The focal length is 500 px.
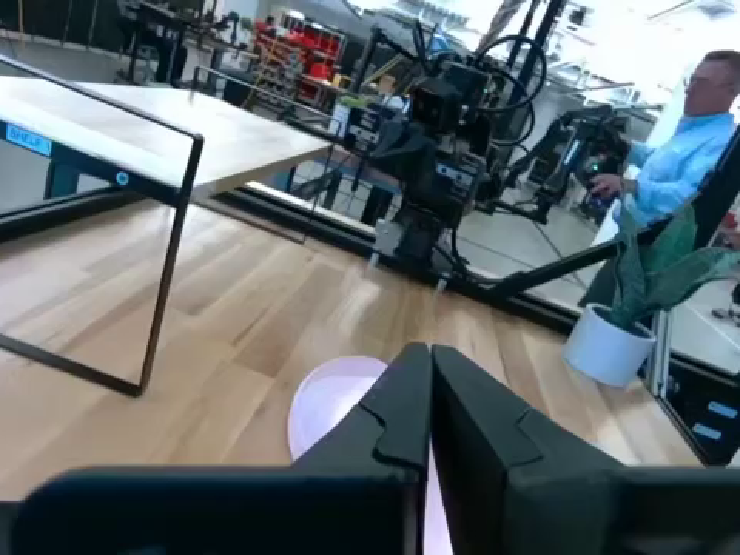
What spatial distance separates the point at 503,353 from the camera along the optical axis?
620 millimetres

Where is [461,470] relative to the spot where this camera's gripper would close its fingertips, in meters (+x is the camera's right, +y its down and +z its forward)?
(-0.001, 0.010, -0.032)

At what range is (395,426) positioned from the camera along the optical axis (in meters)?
0.068

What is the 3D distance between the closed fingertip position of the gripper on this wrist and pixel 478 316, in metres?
0.620

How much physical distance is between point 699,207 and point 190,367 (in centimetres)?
67.2

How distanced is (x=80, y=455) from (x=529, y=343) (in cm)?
55.9

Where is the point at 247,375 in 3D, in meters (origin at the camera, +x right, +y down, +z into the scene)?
(-0.097, 0.078, 0.401)

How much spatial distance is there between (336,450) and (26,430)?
0.298 m

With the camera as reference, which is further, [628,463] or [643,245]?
[643,245]

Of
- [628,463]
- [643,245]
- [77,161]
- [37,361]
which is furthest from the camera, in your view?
[643,245]

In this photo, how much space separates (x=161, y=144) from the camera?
0.360 m

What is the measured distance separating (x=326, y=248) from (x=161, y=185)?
1.544 feet

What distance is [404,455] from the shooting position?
0.061 meters

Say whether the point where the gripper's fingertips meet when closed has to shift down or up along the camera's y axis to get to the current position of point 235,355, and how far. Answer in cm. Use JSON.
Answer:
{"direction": "down", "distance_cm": 4.5}

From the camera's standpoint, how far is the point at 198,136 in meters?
0.279

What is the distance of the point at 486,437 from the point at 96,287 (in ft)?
1.487

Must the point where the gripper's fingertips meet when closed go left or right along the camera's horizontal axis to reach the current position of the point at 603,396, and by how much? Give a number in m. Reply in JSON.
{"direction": "right", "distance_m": 0.273}

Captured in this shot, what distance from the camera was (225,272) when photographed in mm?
563

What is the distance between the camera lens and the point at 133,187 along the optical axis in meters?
0.292

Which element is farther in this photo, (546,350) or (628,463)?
(546,350)

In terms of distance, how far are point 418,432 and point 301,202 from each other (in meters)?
0.816

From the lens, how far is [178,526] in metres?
0.035

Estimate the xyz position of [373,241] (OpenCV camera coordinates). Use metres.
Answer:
(0.007, -0.058, 0.808)

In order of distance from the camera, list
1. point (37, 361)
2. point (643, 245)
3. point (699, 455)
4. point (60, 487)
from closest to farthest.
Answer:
1. point (60, 487)
2. point (37, 361)
3. point (699, 455)
4. point (643, 245)

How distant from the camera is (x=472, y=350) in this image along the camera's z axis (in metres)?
0.593

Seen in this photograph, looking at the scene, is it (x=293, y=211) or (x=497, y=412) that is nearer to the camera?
(x=497, y=412)

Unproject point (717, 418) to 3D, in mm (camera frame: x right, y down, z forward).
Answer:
(560, 227, 770)
